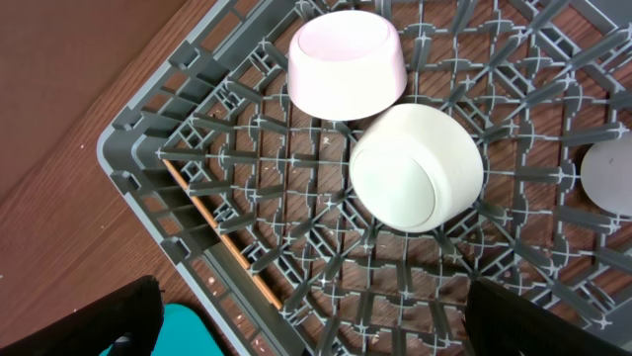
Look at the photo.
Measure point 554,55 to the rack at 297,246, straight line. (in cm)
34.3
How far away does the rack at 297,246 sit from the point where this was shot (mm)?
394
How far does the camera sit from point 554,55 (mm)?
321
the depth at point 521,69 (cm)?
32.6
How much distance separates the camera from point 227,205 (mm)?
410
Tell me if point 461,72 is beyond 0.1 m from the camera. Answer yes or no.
Yes.
